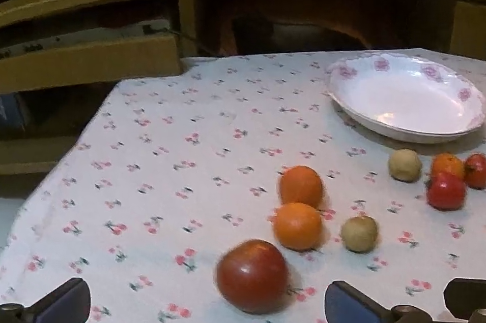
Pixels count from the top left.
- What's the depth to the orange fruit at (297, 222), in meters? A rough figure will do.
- 0.24 m
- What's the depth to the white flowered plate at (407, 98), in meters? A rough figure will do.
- 0.38 m
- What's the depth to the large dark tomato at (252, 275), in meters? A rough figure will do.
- 0.20 m
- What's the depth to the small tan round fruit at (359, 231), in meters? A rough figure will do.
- 0.24 m
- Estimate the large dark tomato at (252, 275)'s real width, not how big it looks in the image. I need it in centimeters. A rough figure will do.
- 4 cm
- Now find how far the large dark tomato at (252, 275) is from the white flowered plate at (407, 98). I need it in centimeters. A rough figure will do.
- 31 cm
